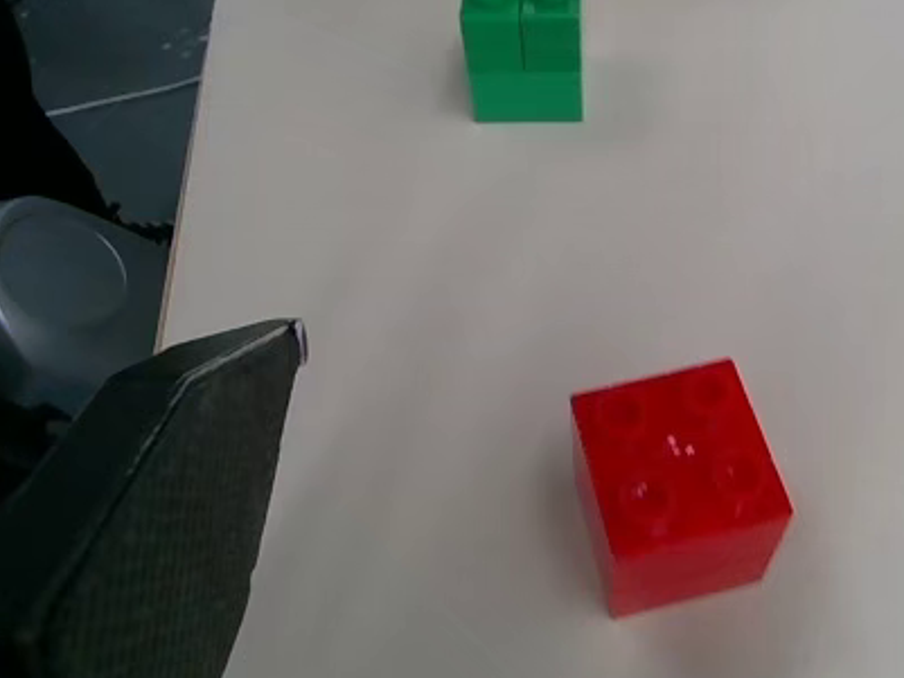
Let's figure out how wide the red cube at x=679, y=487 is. approximately 3.3 cm
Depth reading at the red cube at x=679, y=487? approximately 14.8 cm
